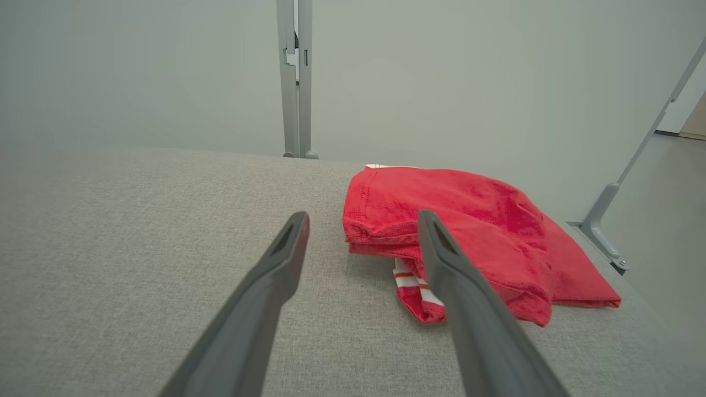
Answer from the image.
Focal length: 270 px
Between pixel (x=483, y=187) and pixel (x=261, y=218), the one that comes first in depth is pixel (x=483, y=187).
Between pixel (x=214, y=187) and pixel (x=173, y=343), the one that comes first in depth is pixel (x=173, y=343).
Between pixel (x=324, y=245) and pixel (x=394, y=58), the one that comes first in depth is pixel (x=324, y=245).
Pixel (x=445, y=23) sits 61.3 cm from the camera.
